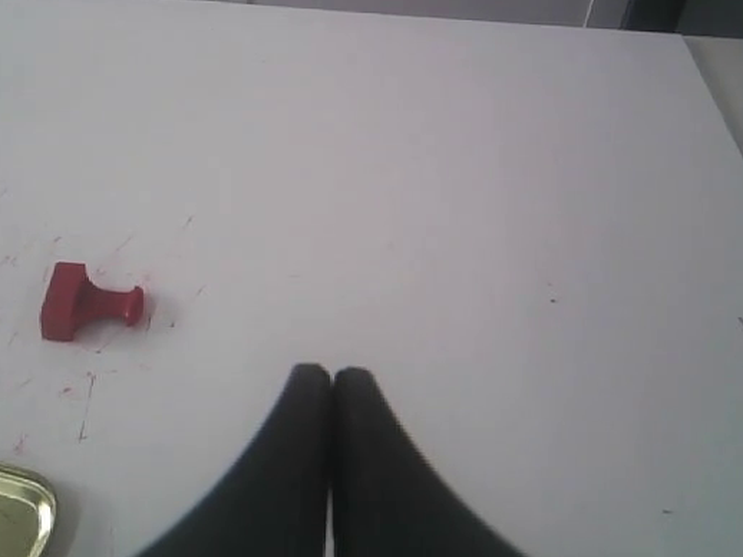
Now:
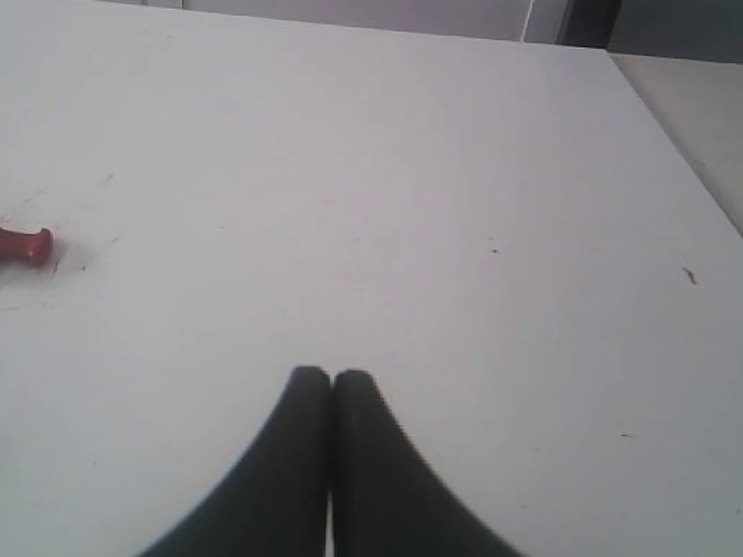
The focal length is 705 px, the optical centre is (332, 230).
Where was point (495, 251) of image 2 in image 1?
[554, 303]
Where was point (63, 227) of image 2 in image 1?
[153, 279]
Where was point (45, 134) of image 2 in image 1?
[127, 173]
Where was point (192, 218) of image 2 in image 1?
[266, 268]
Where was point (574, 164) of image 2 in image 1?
[638, 193]
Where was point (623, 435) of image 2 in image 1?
[668, 510]
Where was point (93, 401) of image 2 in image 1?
[190, 468]
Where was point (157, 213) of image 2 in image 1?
[234, 263]
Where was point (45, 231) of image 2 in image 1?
[137, 289]
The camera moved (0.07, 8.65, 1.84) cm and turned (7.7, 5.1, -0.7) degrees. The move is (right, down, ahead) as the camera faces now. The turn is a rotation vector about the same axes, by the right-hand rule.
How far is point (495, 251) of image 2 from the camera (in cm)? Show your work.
Match in image 1: (554, 303)
Lens distortion: small
Without the rotation = (554, 303) rotated by (-7.7, -5.1, 0.7) degrees = (489, 400)
Shift in y = 400 - 251 = 149 px
Pixels from centre = 400 - 230 = 170 px
Depth = (focal length * move down - pixels from centre * move ahead) / shift = (705 * 8.65 - 170 * 1.84) / 149 = (6098.25 - 312.8) / 149 = 5785.45 / 149 = 38.8 cm
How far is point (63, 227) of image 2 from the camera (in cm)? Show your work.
Match in image 1: (153, 279)
Lens distortion: small
Without the rotation = (153, 279) rotated by (-7.7, -5.1, 0.7) degrees = (79, 376)
Shift in y = 376 - 227 = 149 px
Pixels from centre = 376 - 230 = 146 px
Depth = (focal length * move down - pixels from centre * move ahead) / shift = (705 * 8.65 - 146 * 1.84) / 149 = (6098.25 - 268.64) / 149 = 5829.61 / 149 = 39.1 cm
